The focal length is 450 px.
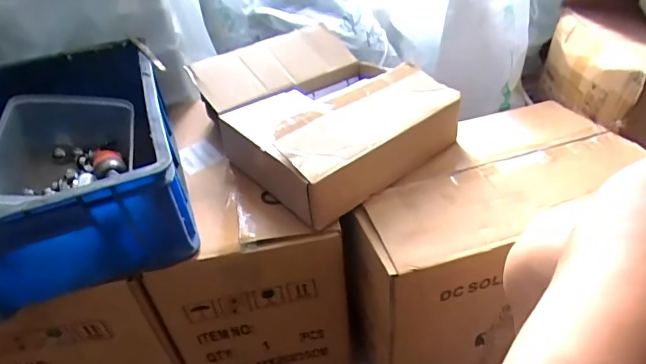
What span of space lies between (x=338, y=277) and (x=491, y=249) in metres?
0.22

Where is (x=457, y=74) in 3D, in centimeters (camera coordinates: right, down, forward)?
(29.6, -23.7, 98.8)

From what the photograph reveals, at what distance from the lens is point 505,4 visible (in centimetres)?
82.2

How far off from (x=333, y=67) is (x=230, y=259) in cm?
40.5

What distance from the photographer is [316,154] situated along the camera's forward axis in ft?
1.81

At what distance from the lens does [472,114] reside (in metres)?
1.13

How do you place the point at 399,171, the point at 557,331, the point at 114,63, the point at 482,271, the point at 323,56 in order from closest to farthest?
1. the point at 557,331
2. the point at 482,271
3. the point at 399,171
4. the point at 114,63
5. the point at 323,56

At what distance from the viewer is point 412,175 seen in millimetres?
643

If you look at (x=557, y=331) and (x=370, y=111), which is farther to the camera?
(x=370, y=111)

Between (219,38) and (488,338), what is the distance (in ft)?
2.99

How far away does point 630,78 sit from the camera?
2.773 ft

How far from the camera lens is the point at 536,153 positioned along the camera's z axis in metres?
0.65

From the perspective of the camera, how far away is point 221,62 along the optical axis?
2.337 ft

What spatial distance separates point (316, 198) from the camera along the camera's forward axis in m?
0.55

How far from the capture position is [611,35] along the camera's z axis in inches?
37.10

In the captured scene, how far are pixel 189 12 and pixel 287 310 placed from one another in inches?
26.21

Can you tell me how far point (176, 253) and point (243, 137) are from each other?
7.28 inches

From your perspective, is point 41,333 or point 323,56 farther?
point 323,56

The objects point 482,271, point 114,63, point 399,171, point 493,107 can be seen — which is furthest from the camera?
point 493,107

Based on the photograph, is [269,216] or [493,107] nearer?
[269,216]

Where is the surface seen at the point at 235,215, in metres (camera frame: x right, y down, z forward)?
(-0.121, 0.046, 0.624)

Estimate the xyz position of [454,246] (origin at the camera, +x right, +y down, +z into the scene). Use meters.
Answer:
(0.160, 0.078, 0.546)

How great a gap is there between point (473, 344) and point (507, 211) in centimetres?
22.7
